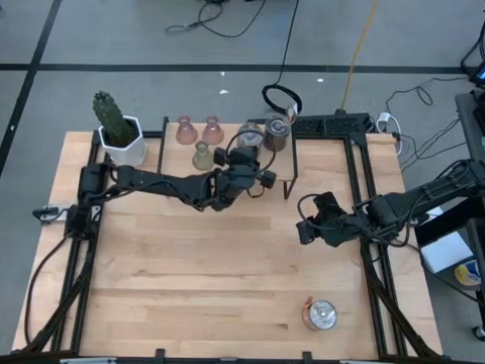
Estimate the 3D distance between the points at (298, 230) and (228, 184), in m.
0.206
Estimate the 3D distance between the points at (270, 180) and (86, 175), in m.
0.442
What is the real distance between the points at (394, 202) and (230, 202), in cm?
37.0
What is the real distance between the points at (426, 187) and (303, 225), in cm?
27.6
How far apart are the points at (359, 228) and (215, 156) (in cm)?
40.2
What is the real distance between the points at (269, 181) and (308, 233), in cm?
16.6
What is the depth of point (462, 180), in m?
0.685
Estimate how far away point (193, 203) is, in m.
0.788
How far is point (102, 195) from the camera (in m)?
0.695
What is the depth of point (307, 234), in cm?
76.7
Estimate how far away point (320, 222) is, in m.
0.809
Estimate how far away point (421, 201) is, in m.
0.688
